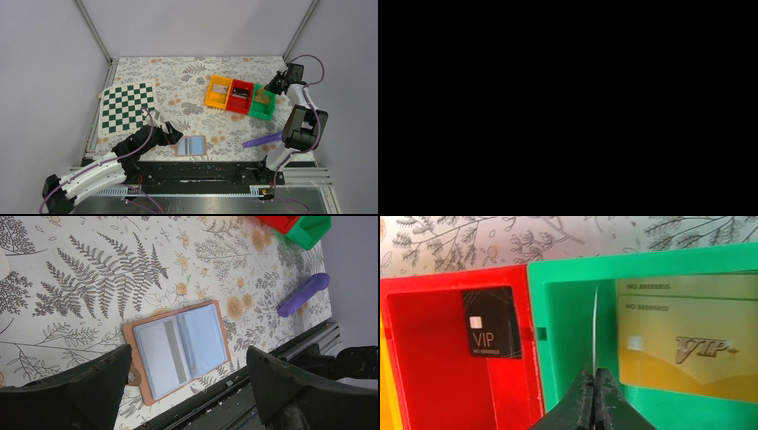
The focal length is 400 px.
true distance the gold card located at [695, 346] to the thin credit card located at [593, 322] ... 5.7 cm.
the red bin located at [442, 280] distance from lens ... 22.9 cm.
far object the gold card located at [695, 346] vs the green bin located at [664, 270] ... The gold card.
